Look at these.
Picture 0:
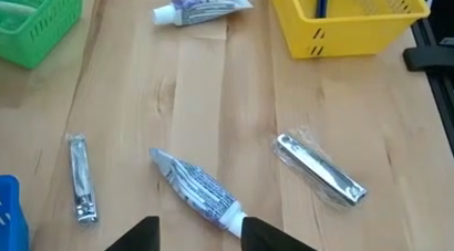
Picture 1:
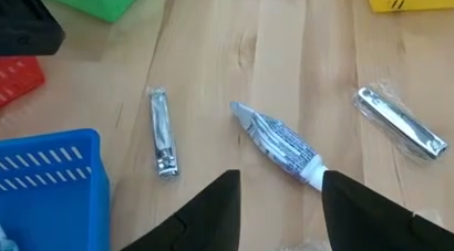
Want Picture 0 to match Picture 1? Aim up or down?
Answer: down
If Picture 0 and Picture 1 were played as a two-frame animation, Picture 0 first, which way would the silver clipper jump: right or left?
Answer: right
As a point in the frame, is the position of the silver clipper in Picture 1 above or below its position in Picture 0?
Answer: above
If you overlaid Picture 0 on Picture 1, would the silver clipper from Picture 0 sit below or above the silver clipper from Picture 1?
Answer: below
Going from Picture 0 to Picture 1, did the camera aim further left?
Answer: yes
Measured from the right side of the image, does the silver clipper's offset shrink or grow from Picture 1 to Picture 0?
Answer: grow
